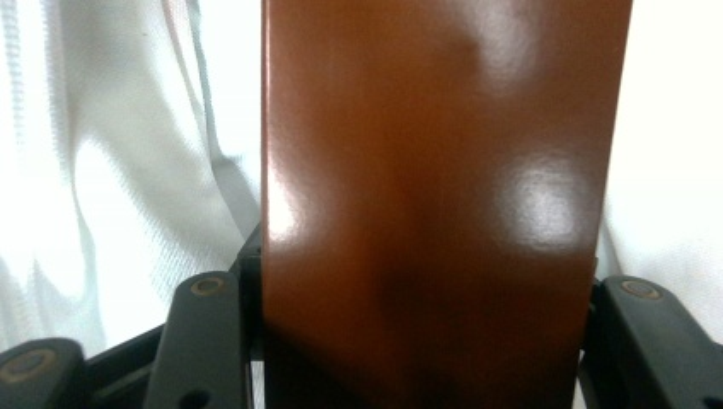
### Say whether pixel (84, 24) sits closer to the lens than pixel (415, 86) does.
no

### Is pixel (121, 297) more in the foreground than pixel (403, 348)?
no

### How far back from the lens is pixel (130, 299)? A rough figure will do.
9 centimetres

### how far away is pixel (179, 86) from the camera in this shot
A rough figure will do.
11 centimetres

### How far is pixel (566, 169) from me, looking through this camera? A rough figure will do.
7 centimetres

